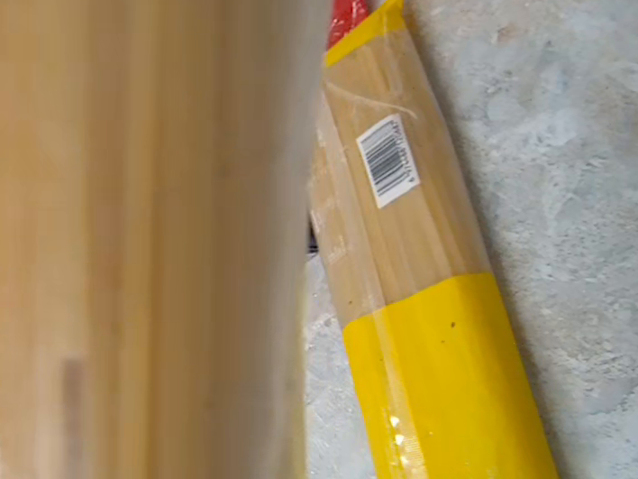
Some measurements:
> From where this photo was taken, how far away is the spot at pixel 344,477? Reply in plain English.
37.4 cm, roughly.
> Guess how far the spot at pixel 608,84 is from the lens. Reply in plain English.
Around 31.4 cm.
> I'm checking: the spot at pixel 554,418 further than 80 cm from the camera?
No.
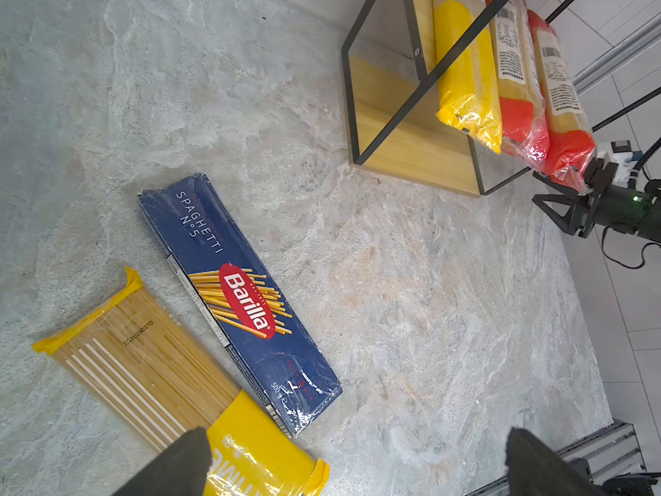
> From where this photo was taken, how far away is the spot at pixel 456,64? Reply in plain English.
33.8 cm, roughly.
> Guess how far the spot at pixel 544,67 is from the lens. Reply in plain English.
Around 43.1 cm.
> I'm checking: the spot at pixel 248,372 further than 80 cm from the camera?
No.
